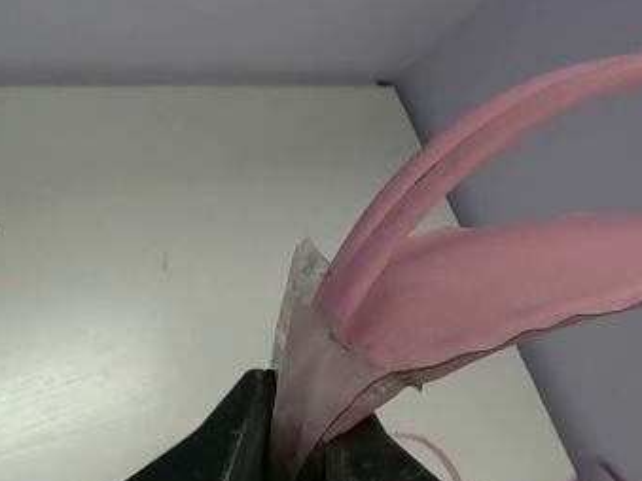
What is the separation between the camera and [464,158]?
15.1 centimetres

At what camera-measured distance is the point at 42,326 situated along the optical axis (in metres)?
0.587

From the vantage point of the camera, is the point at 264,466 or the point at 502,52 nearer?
the point at 264,466

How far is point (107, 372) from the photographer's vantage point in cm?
60.2

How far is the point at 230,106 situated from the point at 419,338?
739 millimetres

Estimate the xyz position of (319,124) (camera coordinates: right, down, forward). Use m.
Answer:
(-0.002, -0.139, 0.912)

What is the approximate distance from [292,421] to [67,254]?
559 millimetres

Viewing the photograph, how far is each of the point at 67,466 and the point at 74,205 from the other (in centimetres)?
22.9

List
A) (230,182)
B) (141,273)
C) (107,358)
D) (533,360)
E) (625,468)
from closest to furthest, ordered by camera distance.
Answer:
(107,358)
(141,273)
(230,182)
(625,468)
(533,360)

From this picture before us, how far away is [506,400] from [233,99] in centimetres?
48.2

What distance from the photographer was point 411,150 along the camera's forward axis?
1.004 meters

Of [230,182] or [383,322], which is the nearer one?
[383,322]

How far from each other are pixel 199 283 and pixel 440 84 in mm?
476

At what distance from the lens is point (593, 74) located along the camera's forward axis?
0.153 metres

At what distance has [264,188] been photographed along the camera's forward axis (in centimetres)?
80.6

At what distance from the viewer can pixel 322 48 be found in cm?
87.5

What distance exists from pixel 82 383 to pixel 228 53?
0.384 meters

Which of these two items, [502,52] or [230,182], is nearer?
[230,182]

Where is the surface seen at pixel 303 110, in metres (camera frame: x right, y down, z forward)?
(-0.020, -0.154, 0.905)

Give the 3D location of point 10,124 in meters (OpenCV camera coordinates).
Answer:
(-0.269, -0.100, 0.654)

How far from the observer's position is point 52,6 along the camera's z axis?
0.614 meters

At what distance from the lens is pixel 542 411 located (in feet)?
3.045

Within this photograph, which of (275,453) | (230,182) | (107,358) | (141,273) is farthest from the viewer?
(230,182)
